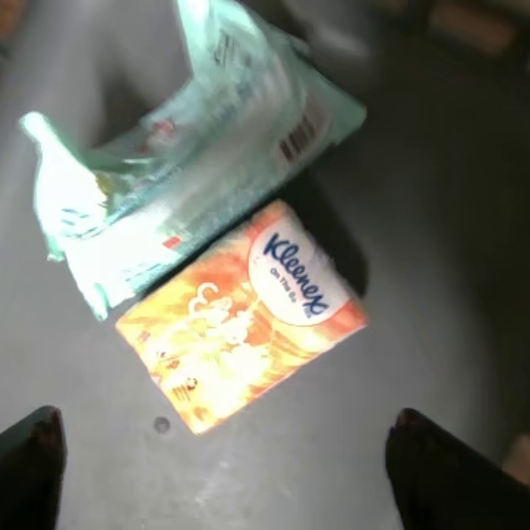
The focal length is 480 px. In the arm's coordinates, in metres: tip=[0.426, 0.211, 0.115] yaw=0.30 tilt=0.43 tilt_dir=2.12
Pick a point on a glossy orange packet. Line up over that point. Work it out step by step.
Glossy orange packet: at (256, 308)
Going straight down, the gripper lands at: (242, 360)
Error right in the image ≈ 0.004 m
Error up in the image ≈ 0.017 m
Image right, in the arm's axes = (cos(yaw), sin(yaw)) = (cos(0.30), sin(0.30)) = (0.955, 0.296)
Image up, in the arm's axes = (-sin(yaw), cos(yaw)) = (-0.296, 0.955)
Move = error right × image right + error up × image up = 0.004 × (0.955, 0.296) + 0.017 × (-0.296, 0.955) = (-0.001, 0.017) m
New position = tip + move = (0.426, 0.211) + (-0.001, 0.017) = (0.425, 0.228) m
Distance to move = √((-0.001)² + 0.017²) = 0.017 m
Lined up before moving (within 0.02 m)? 0.017 < 0.02, so yes
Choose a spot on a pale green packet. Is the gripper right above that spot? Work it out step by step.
Pale green packet: at (136, 199)
Going straight down, the gripper lands at: (242, 360)
Error right in the image ≈ -0.033 m
Error up in the image ≈ 0.052 m
Image right, in the arm's axes = (cos(yaw), sin(yaw)) = (cos(0.30), sin(0.30)) = (0.955, 0.296)
Image up, in the arm's axes = (-sin(yaw), cos(yaw)) = (-0.296, 0.955)
Move = error right × image right + error up × image up = -0.033 × (0.955, 0.296) + 0.052 × (-0.296, 0.955) = (-0.047, 0.040) m
New position = tip + move = (0.426, 0.211) + (-0.047, 0.040) = (0.379, 0.251) m
Distance to move = √((-0.047)² + 0.040²) = 0.062 m
Lined up (within 0.02 m)? 0.062 ≥ 0.02, so no
